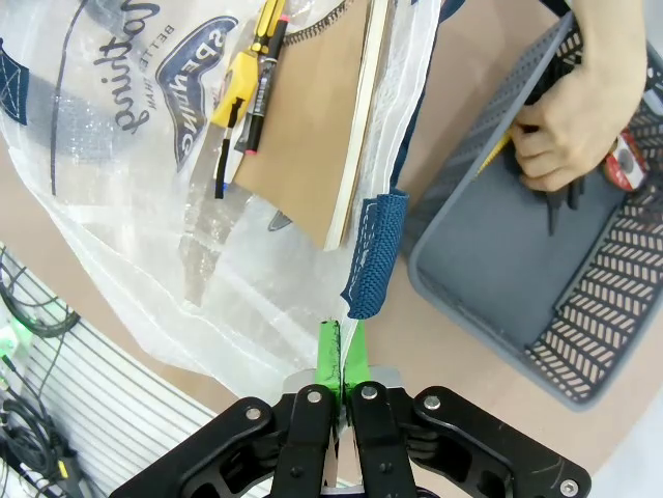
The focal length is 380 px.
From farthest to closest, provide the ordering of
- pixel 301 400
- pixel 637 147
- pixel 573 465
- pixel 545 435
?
1. pixel 545 435
2. pixel 637 147
3. pixel 301 400
4. pixel 573 465

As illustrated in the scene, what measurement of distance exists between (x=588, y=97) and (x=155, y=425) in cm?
71.5

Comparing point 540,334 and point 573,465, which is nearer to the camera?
point 573,465

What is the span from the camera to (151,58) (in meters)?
0.319

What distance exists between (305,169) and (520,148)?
0.661 feet

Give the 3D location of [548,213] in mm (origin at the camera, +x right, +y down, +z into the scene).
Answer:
(231, -45, 356)

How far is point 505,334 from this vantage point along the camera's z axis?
37.6cm

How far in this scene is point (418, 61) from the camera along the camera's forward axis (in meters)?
0.107

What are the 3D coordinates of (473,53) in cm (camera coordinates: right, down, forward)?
(14.6, -20.8, 33.1)

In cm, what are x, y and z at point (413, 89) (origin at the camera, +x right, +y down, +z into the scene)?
(2.6, -5.2, 10.8)

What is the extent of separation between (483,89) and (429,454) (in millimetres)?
354

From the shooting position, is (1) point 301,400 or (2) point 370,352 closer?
(1) point 301,400

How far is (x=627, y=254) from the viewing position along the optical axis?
307 mm

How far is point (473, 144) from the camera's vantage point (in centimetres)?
27.7

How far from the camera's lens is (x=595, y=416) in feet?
1.316

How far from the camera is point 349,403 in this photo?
0.341ft

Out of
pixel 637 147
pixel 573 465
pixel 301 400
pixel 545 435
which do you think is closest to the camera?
pixel 573 465

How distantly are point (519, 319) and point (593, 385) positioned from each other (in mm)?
124

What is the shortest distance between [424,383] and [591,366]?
0.584ft

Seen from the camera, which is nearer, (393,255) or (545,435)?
(393,255)

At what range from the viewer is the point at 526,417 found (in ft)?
1.300

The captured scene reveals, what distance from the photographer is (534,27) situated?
0.323m

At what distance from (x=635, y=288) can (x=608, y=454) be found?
0.348 m
